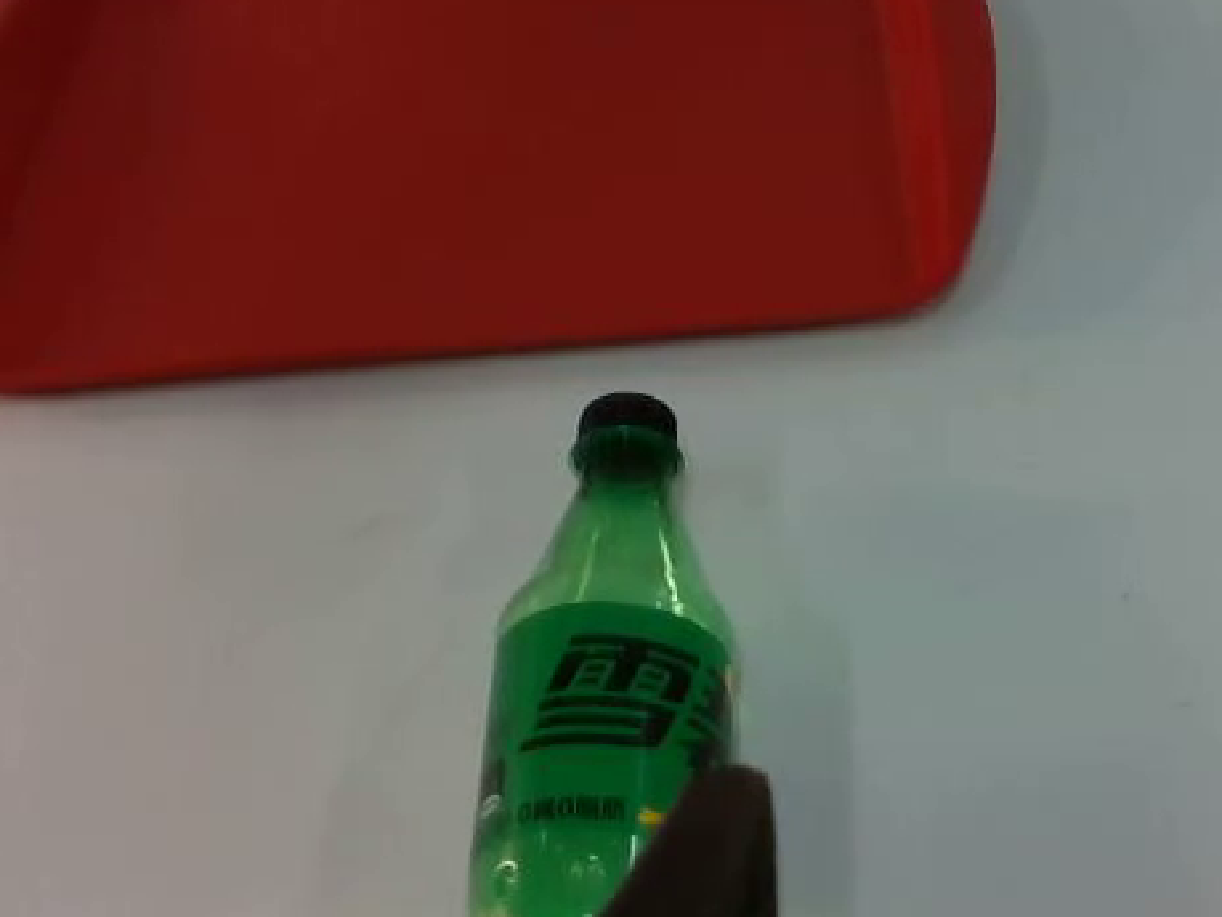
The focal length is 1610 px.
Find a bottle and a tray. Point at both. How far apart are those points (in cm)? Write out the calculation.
Bottle: pixel (609, 708), depth: about 37.4 cm
Tray: pixel (556, 115), depth: about 60.0 cm
Difference in the image plane: about 18.9 cm
Depth difference = 60.0 - 37.4 = 22.6 cm
Total distance = sqrt(difference in the image plane^2 + depth difference^2) = sqrt(18.9^2 + 22.6^2) = 29.5 cm
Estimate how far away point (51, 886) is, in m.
0.419
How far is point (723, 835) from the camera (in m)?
0.102
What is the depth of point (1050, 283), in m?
0.537
